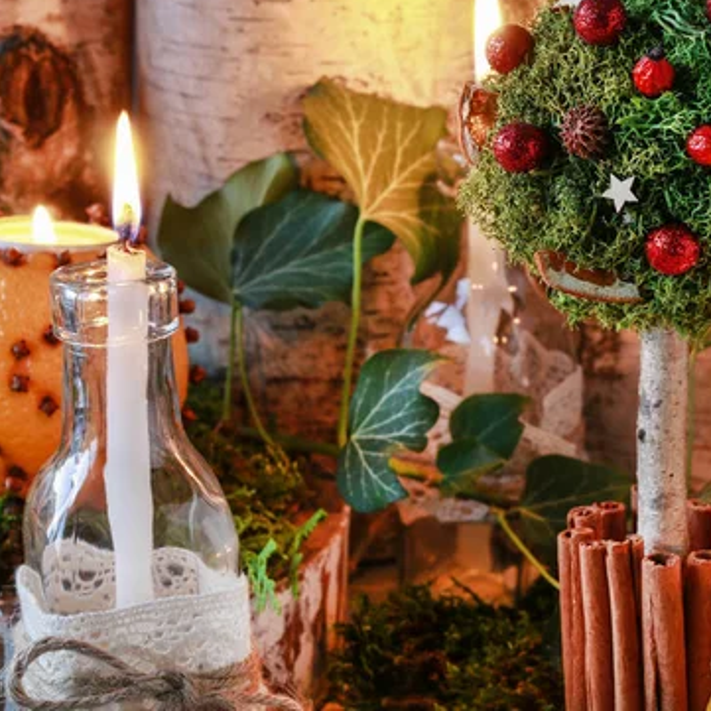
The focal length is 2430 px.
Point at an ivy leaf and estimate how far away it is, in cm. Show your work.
Pixel: (383, 162)
Opposite edges: (329, 79), (452, 266)
Span in pixels = √((452 − 329)² + (266 − 79)²) = 224 px
True span ≈ 7.1 cm
Distance = focal length × true span / span in pixels = 2430 × 7.1 / 224 = 77.0 cm
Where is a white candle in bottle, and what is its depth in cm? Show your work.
Pixel: (127, 388)
Opposite edges: (123, 117), (130, 605)
Span in pixels = √((130 − 123)² + (605 − 117)²) = 488 px
True span ≈ 11.7 cm
Distance = focal length × true span / span in pixels = 2430 × 11.7 / 488 = 58.3 cm
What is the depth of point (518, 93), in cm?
59.6
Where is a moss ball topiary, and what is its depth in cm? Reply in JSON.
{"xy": [660, 158], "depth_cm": 57.6}
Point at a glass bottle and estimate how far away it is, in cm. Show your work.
Pixel: (87, 446)
Opposite edges: (99, 260), (115, 603)
Span in pixels = √((115 − 99)² + (603 − 260)²) = 343 px
True span ≈ 8.4 cm
Distance = focal length × true span / span in pixels = 2430 × 8.4 / 343 = 59.5 cm
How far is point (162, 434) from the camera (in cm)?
60.0
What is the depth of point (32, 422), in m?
0.693
